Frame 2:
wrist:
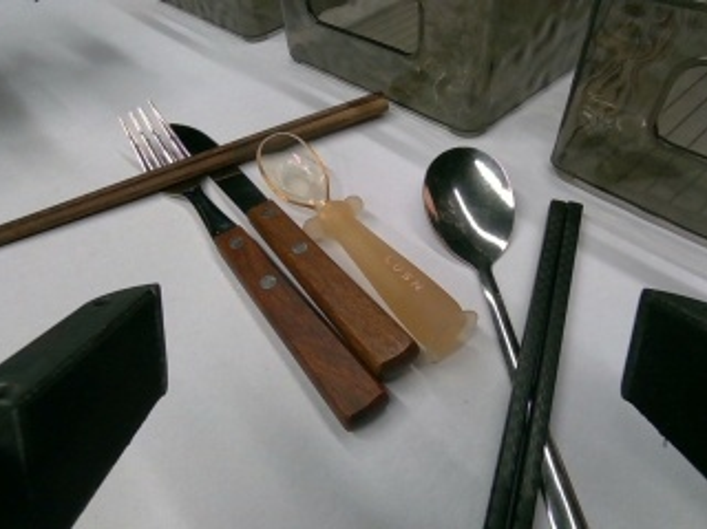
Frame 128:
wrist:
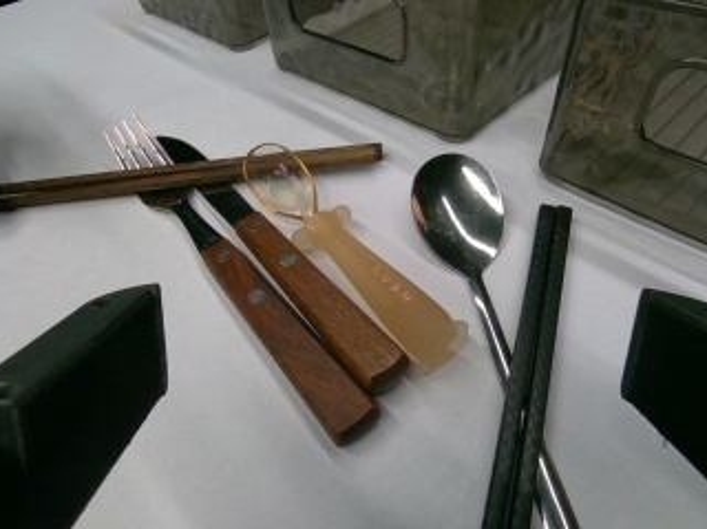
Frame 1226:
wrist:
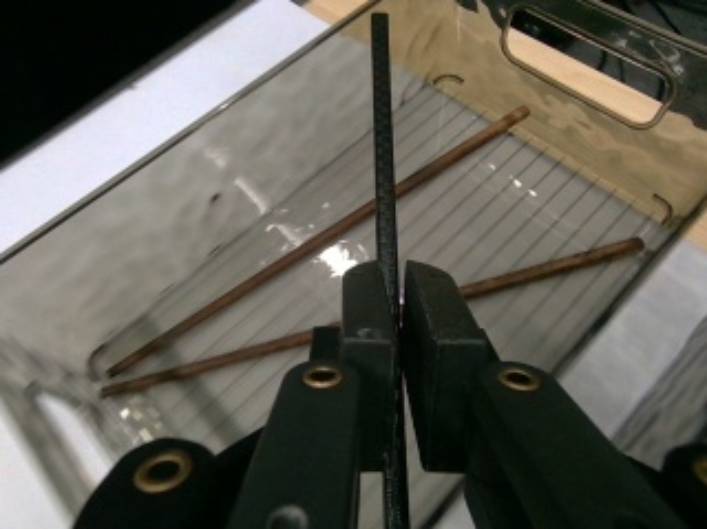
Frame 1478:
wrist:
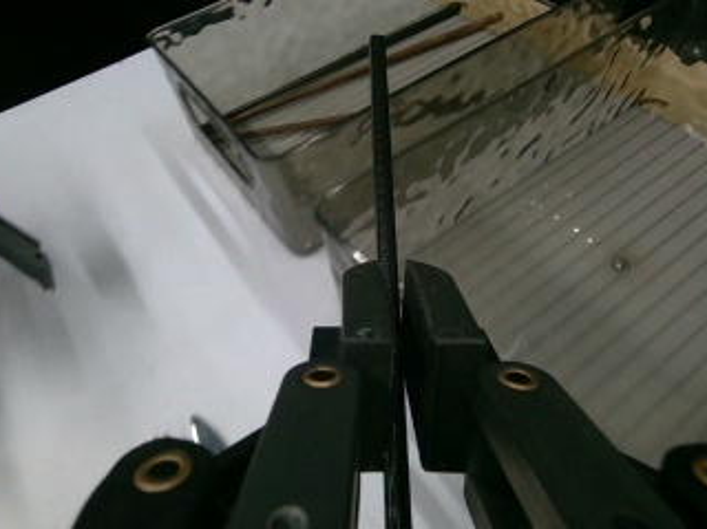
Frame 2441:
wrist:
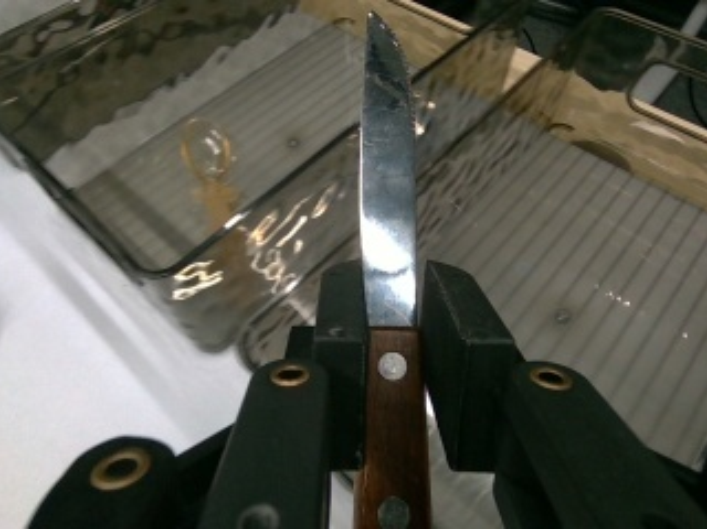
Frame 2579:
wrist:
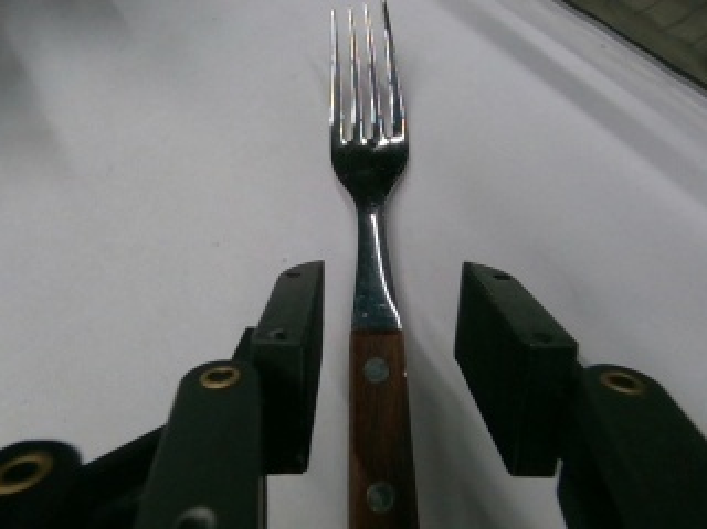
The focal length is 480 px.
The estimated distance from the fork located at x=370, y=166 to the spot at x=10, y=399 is 120 mm.
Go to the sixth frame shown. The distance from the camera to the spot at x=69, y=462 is 55 mm.
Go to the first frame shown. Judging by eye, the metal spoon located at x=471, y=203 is 191 mm from the camera.
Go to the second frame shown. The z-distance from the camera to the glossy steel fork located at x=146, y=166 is 247 mm.
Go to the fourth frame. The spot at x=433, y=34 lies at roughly 387 mm from the camera.
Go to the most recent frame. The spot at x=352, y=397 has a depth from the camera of 100 mm.
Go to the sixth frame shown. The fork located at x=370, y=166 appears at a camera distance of 144 mm.
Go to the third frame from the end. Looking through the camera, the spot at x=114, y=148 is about 353 mm away.
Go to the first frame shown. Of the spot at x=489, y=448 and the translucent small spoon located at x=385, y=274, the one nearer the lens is the spot at x=489, y=448.
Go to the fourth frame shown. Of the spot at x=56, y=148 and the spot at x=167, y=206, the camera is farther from the spot at x=56, y=148.
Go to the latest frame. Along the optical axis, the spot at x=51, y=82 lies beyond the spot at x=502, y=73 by 30 mm.
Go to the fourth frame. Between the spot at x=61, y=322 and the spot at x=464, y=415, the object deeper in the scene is the spot at x=61, y=322.
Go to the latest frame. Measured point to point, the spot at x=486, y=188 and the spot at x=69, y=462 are 119 mm apart.
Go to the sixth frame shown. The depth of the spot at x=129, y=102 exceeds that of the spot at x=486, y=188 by 37 mm.
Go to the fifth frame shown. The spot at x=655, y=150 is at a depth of 280 mm.
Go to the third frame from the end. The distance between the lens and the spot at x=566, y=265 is 253 mm.
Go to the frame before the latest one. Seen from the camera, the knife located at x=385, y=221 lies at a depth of 100 mm.
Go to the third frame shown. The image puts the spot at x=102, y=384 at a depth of 212 mm.
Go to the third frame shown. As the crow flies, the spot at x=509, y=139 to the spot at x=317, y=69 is 113 mm.
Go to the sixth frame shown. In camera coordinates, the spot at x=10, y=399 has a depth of 129 mm.
